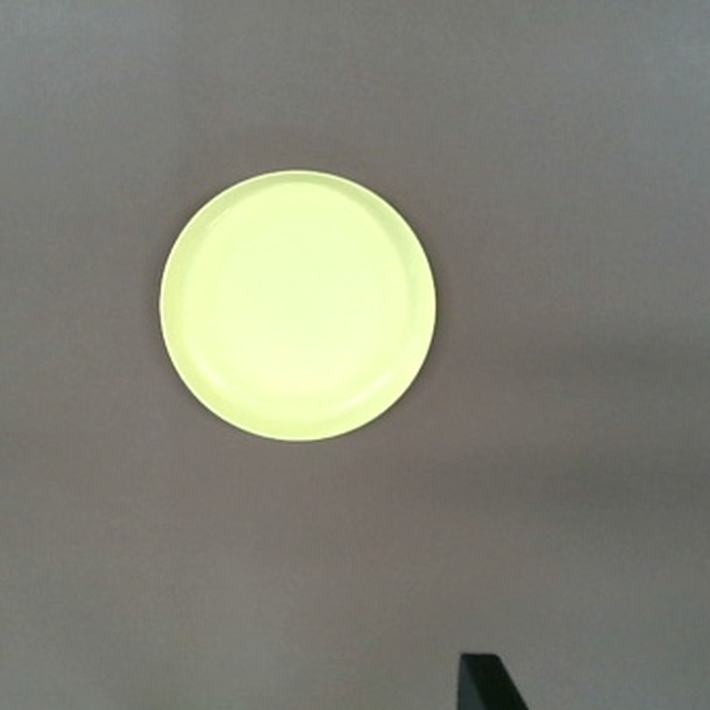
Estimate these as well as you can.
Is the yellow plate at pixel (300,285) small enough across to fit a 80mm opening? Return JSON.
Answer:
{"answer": false}
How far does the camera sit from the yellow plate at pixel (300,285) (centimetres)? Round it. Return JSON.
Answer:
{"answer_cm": 55}
